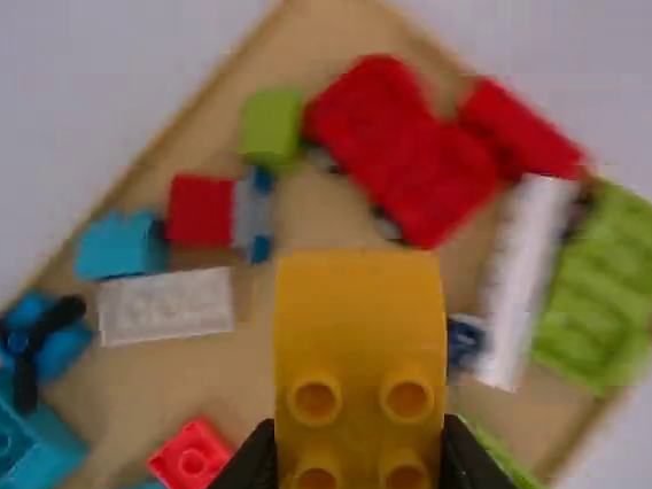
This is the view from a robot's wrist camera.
(1) A laser rangefinder at the camera fires one pulse that strikes both the paler yellow block at column 359, row 315 and the lime-green block at column 272, row 111. Does the reflection off the paler yellow block at column 359, row 315 come back earlier?
A) yes
B) no
Solution: A)
(2) Which side of the paler yellow block at column 359, row 315 is the inner side, facing the red block at column 191, row 459, in the image, right or left?
A) left
B) right
Solution: A)
(3) If the picture loses rows of pixels from its top, does the lime-green block at column 272, row 111 outlast the white block at column 178, row 304?
A) no
B) yes
Solution: A)
(4) In the camera image, is it false that the paler yellow block at column 359, row 315 isn't on the red block at column 191, row 459's left?
A) yes
B) no
Solution: B)
(5) Adding atmospheric haze in post, where far objects fade toward gray, which of the paler yellow block at column 359, row 315 or the red block at column 191, row 459 would fade more toward gray?
A) the paler yellow block
B) the red block
Solution: B)
